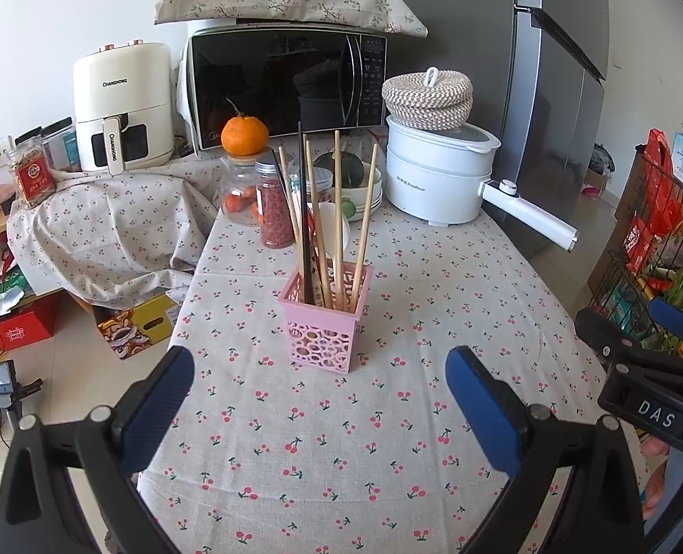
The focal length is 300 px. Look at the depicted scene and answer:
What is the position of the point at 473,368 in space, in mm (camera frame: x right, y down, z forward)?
(46, 32, 94)

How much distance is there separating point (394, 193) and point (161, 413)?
0.57m

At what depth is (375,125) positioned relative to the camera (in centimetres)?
68.9

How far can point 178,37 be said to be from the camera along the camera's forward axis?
52.6 centimetres

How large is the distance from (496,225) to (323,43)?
540mm

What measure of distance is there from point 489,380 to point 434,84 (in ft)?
1.78

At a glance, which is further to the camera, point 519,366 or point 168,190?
point 168,190

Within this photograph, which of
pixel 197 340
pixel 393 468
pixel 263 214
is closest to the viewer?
pixel 393 468

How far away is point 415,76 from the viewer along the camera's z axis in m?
0.49

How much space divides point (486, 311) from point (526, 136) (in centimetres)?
43.5

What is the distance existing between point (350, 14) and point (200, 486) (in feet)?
2.61

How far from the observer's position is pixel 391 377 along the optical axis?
0.32 m

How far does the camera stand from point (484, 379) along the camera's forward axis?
0.285 ft

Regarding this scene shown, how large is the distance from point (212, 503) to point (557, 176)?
1114mm

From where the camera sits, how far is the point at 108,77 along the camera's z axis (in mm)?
347

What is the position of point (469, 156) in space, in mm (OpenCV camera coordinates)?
(224, -204, 454)

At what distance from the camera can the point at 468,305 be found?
41.3cm

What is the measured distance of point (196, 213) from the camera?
1.984 feet

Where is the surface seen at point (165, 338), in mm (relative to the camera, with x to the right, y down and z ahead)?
(-453, 166, 674)

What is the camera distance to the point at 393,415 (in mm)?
284

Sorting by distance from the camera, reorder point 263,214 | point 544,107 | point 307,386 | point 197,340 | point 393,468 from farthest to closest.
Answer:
1. point 544,107
2. point 263,214
3. point 197,340
4. point 307,386
5. point 393,468

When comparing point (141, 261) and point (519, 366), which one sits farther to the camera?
point (141, 261)

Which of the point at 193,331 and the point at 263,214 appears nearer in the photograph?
the point at 193,331
